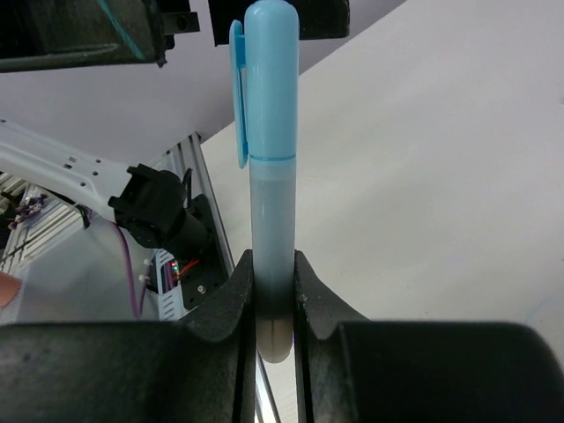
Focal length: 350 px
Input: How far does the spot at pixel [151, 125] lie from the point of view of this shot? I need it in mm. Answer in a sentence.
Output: The depth is 696 millimetres.
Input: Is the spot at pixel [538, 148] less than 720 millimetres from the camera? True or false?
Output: True.
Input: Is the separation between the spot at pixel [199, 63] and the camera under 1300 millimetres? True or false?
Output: True.
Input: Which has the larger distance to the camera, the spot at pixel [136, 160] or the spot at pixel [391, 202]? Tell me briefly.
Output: Farther: the spot at pixel [136, 160]
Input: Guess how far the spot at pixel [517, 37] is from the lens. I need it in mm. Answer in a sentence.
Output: It's about 455 millimetres away.
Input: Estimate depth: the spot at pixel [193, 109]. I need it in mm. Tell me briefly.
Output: Somewhere near 702 millimetres.
